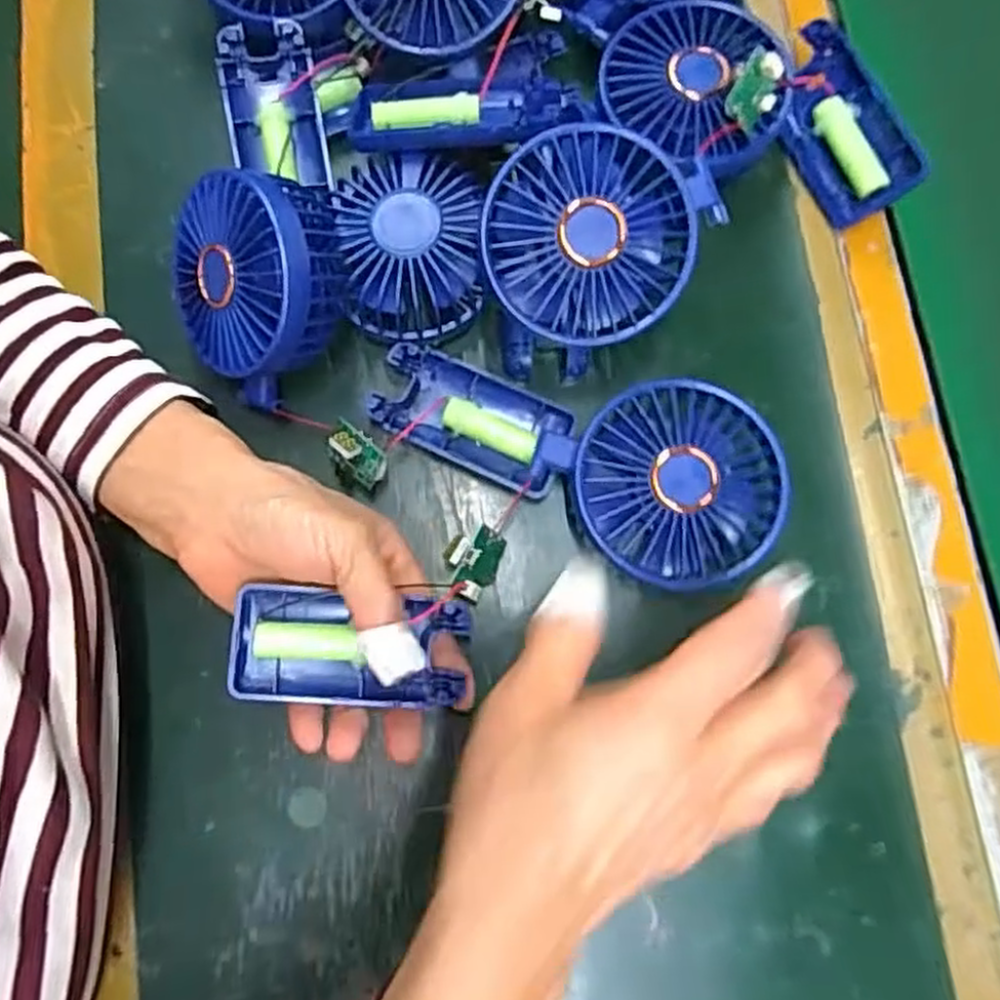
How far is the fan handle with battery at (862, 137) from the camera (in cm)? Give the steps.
Endpoints: (802, 27), (909, 193)
Real size ~ 9.3 cm
Apparent size = sqrt((909 - 802)**2 + (193 - 27)**2) = 197 px
Focal length ~ 790 px
Distance from the camera = focal length * real size / apparent size = 790 * 9.3 / 197 = 37.3 cm
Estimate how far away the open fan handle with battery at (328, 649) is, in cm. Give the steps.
Endpoints: (231, 631), (469, 635)
Real size ~ 9.5 cm
Apparent size = sqrt((469 - 231)**2 + (635 - 631)**2) = 238 px
Distance from the camera = focal length * real size / apparent size = 790 * 9.5 / 238 = 31.5 cm
